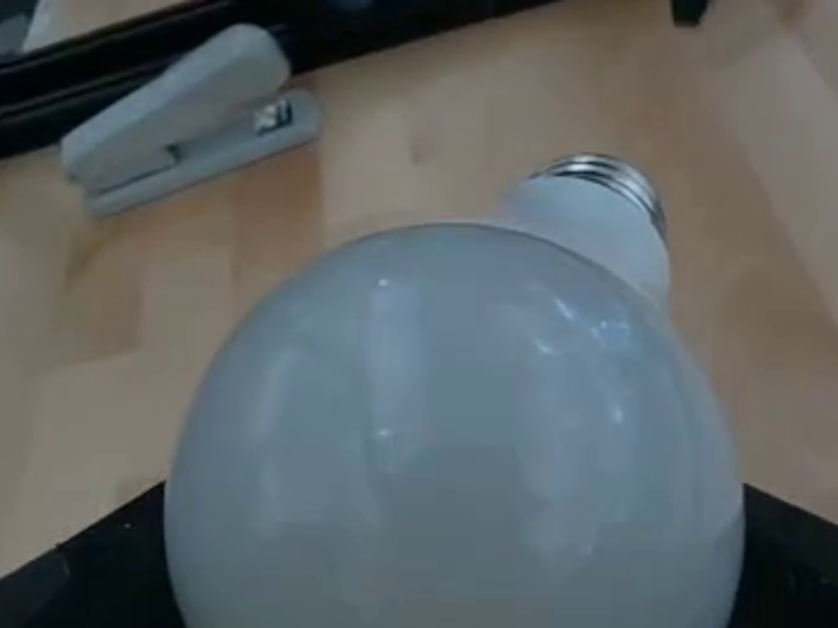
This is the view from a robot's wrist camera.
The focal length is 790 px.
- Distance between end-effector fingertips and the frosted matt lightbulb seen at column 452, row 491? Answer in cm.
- approximately 4.2 cm
